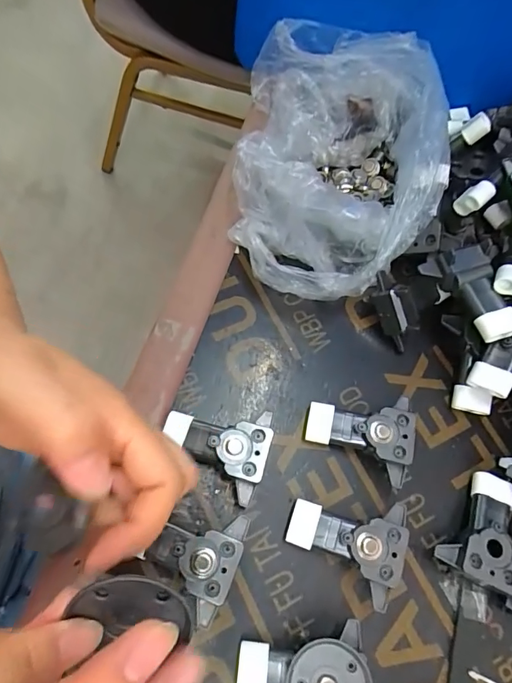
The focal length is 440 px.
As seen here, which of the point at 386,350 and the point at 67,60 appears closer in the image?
the point at 386,350

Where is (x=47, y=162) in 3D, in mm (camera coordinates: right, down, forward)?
(-615, -527, 1319)

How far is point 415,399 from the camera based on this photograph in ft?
1.020

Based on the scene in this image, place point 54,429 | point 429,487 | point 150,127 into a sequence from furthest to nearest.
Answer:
point 150,127
point 429,487
point 54,429

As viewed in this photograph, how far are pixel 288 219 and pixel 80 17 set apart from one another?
4.112 ft

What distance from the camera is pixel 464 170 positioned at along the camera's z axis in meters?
0.341

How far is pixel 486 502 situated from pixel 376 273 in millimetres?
162

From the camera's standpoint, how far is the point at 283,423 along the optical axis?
11.53 inches

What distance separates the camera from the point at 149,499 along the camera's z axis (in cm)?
17.1

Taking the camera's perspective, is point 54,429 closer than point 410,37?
Yes

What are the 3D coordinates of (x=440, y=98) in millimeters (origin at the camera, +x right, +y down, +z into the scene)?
(133, -175, 327)

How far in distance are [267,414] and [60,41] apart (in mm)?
1407

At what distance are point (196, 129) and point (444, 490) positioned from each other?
1.165 meters

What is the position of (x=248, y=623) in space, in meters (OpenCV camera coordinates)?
(-0.004, 0.159, 0.246)

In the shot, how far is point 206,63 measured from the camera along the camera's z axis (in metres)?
0.837

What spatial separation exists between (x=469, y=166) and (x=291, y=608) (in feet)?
1.095

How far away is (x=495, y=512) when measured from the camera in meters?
0.270

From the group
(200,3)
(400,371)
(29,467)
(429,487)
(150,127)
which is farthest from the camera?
(150,127)

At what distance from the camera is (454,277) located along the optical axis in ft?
0.955

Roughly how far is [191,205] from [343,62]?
1.026 metres

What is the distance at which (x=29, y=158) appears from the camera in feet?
4.342

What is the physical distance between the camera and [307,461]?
0.934ft
